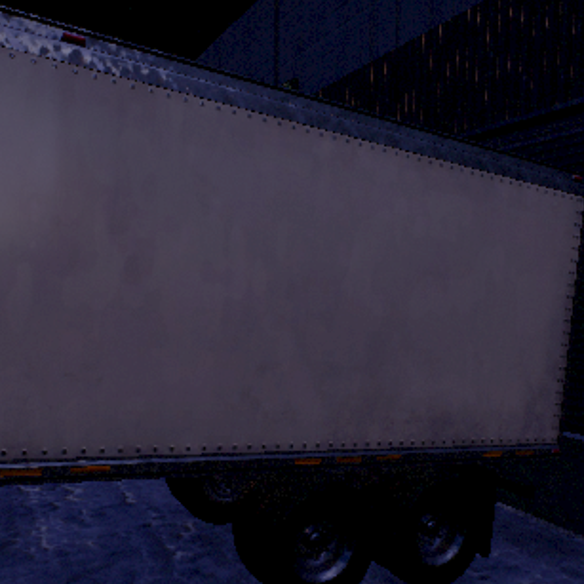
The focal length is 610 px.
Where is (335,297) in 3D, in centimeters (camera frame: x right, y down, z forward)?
(34, 6, 483)

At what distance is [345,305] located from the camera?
4876 mm

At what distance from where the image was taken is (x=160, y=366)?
13.6 feet

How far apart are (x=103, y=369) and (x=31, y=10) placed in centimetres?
744

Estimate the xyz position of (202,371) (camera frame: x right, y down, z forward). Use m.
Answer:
(-0.64, 0.58, 4.30)

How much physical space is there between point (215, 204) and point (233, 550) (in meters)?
3.61

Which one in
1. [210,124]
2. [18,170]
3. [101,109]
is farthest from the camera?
[210,124]

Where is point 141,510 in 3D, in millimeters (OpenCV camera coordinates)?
(-1774, 2583, 6926)

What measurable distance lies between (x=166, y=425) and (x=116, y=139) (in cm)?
193

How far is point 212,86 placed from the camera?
14.2 ft

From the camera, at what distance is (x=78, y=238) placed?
3894 millimetres

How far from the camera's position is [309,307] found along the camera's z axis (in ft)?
15.5

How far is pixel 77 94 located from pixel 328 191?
1.91 metres

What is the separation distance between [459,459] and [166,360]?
9.55 feet

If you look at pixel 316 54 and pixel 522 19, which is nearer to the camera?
pixel 522 19

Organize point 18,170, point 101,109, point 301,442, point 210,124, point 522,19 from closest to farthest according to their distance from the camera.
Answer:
point 18,170, point 101,109, point 210,124, point 301,442, point 522,19

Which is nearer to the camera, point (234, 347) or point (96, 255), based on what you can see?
point (96, 255)

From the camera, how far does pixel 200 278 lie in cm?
429

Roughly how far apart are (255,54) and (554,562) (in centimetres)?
1105

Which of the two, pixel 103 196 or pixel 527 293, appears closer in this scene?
pixel 103 196

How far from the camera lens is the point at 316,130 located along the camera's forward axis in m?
4.73

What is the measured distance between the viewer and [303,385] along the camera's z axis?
4.70m

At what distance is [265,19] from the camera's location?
12846mm
